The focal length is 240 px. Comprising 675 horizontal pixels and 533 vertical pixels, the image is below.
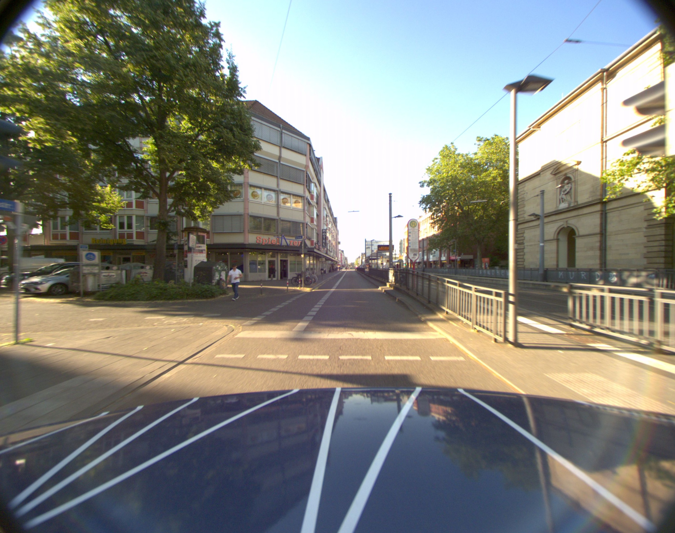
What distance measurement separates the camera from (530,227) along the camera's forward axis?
82.6 feet

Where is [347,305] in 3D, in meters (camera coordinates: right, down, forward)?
(0.34, 1.48, 9.54)

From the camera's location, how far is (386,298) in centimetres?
1130

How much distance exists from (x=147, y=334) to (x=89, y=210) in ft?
66.8

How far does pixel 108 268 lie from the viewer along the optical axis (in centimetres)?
1172

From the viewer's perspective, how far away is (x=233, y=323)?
22.3ft

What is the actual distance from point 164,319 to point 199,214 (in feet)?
34.3

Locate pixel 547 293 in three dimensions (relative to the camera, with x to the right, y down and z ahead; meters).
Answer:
(11.05, 1.28, 12.54)

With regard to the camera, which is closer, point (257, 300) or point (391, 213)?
point (257, 300)

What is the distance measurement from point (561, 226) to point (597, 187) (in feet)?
12.8

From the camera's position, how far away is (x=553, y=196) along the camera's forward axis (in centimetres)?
2207

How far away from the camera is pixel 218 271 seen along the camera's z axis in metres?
14.4

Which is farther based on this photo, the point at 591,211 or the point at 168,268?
the point at 591,211

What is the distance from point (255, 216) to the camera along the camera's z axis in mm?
23028

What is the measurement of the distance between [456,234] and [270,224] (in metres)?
29.9

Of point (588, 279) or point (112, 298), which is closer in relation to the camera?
point (112, 298)

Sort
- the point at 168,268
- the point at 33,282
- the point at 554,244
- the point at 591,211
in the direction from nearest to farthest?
1. the point at 33,282
2. the point at 168,268
3. the point at 591,211
4. the point at 554,244

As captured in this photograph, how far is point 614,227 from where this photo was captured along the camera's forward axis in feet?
56.5

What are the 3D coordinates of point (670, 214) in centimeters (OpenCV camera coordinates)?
(1635, -268, 1169)

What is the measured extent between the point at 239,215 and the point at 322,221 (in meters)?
17.6

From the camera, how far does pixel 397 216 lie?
16.5m

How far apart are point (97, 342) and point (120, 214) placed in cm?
2456

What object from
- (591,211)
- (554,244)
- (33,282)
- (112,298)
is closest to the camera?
(112,298)
